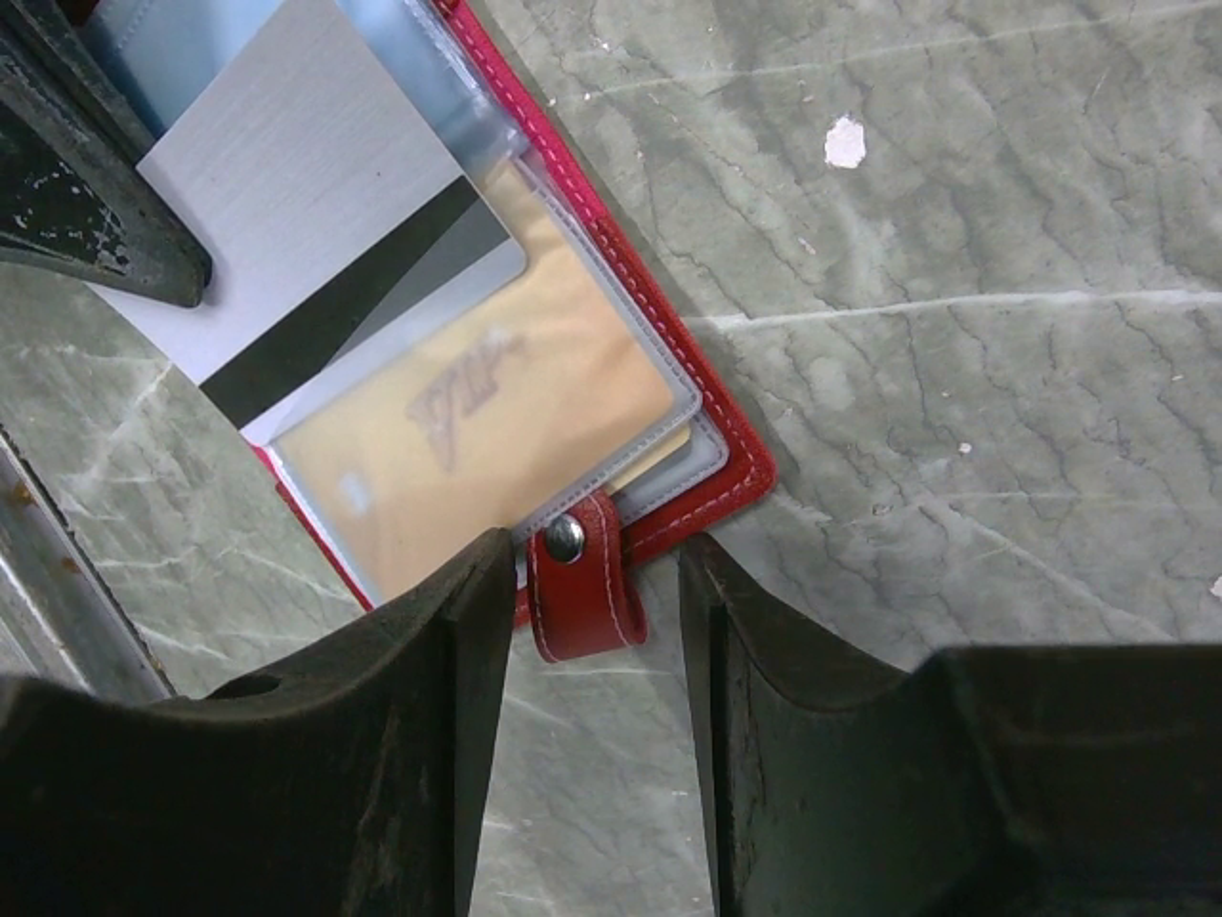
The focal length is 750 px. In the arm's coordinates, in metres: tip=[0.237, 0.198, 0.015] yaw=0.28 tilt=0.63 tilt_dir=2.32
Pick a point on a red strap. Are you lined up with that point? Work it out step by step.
Red strap: pixel (587, 612)
Going straight down, the gripper lands at: (609, 537)
Offset right in the picture ≈ -0.001 m
Offset up in the picture ≈ -0.011 m
Picture right, in the arm's axes = (cos(yaw), sin(yaw)) = (cos(0.28), sin(0.28)) = (0.961, 0.276)
Picture up, in the arm's axes = (-sin(yaw), cos(yaw)) = (-0.276, 0.961)
Move = offset right * picture right + offset up * picture up = -0.001 * (0.961, 0.276) + (-0.011) * (-0.276, 0.961) = (0.002, -0.011) m
Target = tip + move = (0.237, 0.198) + (0.002, -0.011) = (0.239, 0.187) m
Length of the move = sqrt(0.002^2 + (-0.011)^2) = 0.011 m
Lined up (within 0.02 m)? 0.011 < 0.02, so yes
